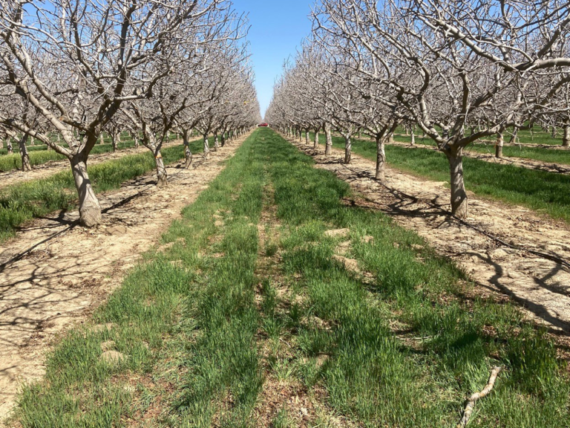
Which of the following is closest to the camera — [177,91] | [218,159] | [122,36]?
[122,36]

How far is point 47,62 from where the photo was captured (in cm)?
912

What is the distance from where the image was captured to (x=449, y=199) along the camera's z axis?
8.52 meters

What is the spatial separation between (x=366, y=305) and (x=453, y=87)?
7186 mm

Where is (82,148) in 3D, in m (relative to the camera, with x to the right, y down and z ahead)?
(-4.32, -1.39, 6.79)

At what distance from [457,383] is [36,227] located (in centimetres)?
831

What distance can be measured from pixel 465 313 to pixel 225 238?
3.93 meters

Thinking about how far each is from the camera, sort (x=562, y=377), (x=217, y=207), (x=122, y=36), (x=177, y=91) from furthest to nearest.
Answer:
(x=177, y=91) → (x=217, y=207) → (x=122, y=36) → (x=562, y=377)

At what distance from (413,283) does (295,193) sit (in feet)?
18.0

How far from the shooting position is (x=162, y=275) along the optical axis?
4.27 m

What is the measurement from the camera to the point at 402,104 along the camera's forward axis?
24.8 ft

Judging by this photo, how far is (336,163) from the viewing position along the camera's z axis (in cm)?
1678

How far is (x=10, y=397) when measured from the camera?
2447 millimetres

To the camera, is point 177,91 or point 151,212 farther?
point 177,91

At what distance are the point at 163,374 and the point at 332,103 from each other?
13.6 m

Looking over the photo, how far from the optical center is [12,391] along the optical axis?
2506 millimetres

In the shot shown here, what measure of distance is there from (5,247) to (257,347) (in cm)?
581

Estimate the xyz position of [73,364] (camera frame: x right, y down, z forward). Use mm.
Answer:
(-1736, 1236, 2613)

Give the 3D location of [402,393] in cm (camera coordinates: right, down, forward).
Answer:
(83, 126, 224)

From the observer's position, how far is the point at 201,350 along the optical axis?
9.24 feet

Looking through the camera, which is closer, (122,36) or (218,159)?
(122,36)

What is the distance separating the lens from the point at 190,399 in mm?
2340

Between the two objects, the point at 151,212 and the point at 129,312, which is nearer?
the point at 129,312
